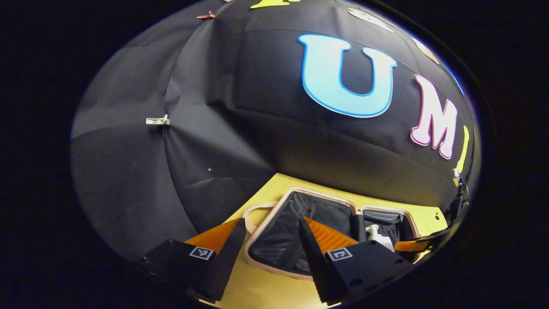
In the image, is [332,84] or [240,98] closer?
[332,84]

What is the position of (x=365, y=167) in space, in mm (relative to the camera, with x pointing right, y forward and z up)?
(310, 421, -41)

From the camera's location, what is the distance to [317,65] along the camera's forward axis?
0.29m

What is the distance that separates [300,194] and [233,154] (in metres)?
0.32

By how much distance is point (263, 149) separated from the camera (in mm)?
543

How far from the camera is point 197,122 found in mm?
438

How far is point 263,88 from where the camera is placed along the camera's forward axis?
1.240 feet

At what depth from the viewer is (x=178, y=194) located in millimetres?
431

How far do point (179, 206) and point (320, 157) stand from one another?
0.57 meters

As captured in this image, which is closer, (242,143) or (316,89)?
(316,89)

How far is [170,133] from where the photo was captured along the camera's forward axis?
0.37 meters

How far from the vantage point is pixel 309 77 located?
317 millimetres

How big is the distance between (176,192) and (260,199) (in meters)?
0.34

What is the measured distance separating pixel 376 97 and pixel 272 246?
1.589 ft

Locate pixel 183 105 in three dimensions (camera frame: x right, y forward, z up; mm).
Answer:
(-330, 372, 205)

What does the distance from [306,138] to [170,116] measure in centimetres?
46.8

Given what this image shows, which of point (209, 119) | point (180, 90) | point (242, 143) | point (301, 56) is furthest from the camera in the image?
point (242, 143)

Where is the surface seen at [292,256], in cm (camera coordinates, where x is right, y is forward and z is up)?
(2.8, 19.7, -21.1)

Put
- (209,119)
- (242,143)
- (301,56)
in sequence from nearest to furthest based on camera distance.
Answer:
1. (301,56)
2. (209,119)
3. (242,143)

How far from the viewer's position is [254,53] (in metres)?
0.32

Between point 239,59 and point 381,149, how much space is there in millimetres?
583

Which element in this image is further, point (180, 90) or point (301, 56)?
point (180, 90)

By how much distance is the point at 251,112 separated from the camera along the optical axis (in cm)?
43.8
